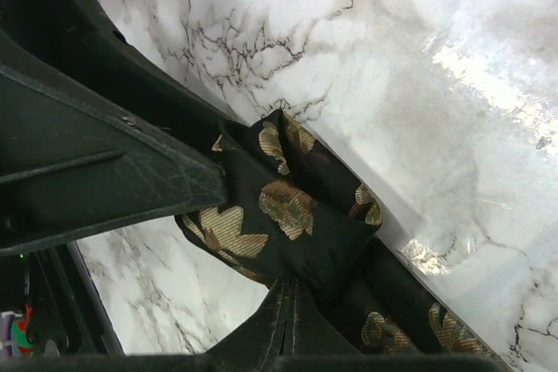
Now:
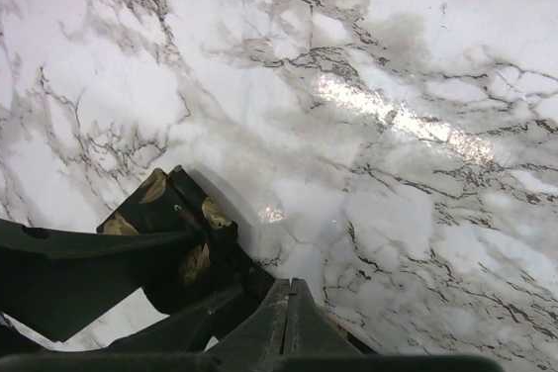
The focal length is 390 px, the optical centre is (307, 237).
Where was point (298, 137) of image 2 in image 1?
[548, 64]
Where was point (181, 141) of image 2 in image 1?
[328, 47]
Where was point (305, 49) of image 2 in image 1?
out of view
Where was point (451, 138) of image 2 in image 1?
out of view
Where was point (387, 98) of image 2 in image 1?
out of view
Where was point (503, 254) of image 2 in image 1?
out of view
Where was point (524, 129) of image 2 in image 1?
out of view
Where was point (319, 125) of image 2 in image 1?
out of view
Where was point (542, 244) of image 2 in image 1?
out of view
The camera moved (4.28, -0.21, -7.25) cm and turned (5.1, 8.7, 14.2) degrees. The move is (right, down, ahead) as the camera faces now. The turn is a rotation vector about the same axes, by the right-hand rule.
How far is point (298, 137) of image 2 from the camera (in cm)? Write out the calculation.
Match in image 1: (548, 64)
Lens distortion: small
Corrected for the turn = (548, 64) rotated by (-5.1, -8.7, -14.2) degrees = (427, 73)
Shift in x = 427 - 298 = 129 px
Pixels from centre = 427 - 307 = 120 px
Depth = (focal length * move right - pixels from centre * move ahead) / shift = (390 * 4.28 - 120 * (-7.25)) / 129 = (1669.2 - (-870)) / 129 = 2539.2 / 129 = 19.7 cm
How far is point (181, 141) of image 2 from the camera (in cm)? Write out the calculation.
Match in image 1: (328, 47)
Lens distortion: small
Corrected for the turn = (328, 47) rotated by (-5.1, -8.7, -14.2) degrees = (228, 94)
Shift in x = 228 - 181 = 47 px
Pixels from centre = 228 - 307 = -79 px
Depth = (focal length * move right - pixels from centre * move ahead) / shift = (390 * 4.28 - (-79) * (-7.25)) / 47 = (1669.2 - 572.75) / 47 = 1096.45 / 47 = 23.3 cm
